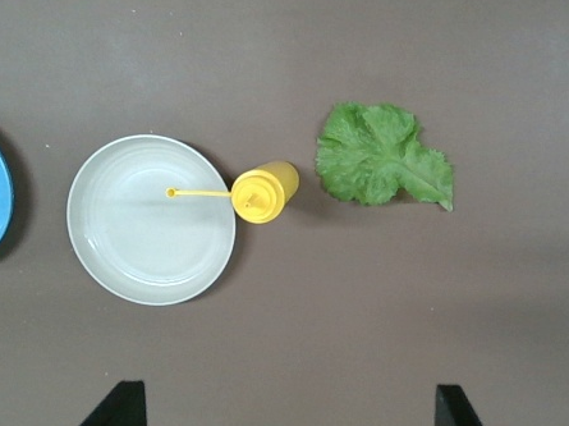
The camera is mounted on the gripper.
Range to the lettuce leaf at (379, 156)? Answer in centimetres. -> 54.1 cm
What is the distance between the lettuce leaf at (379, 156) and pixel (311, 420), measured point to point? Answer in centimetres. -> 34.0 cm
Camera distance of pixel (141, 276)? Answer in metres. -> 0.607 m
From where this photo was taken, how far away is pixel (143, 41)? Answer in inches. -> 22.5 in
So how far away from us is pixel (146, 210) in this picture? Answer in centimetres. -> 59.7 cm
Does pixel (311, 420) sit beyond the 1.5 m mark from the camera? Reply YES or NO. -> NO
